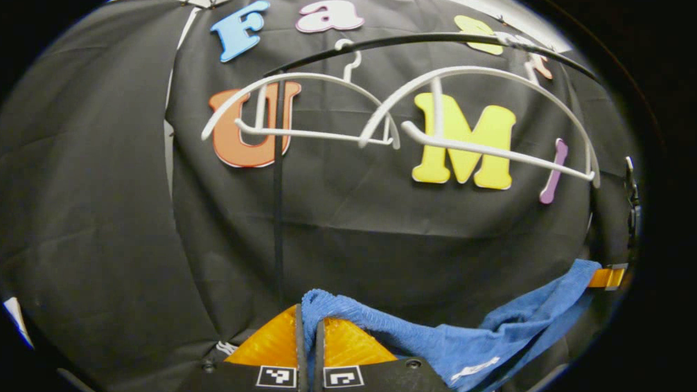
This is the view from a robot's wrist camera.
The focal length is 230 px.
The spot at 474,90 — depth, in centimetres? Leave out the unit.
52.4
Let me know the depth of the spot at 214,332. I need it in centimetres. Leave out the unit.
69.1
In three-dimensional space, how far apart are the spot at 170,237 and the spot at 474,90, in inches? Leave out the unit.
43.5
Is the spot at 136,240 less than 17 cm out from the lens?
No.
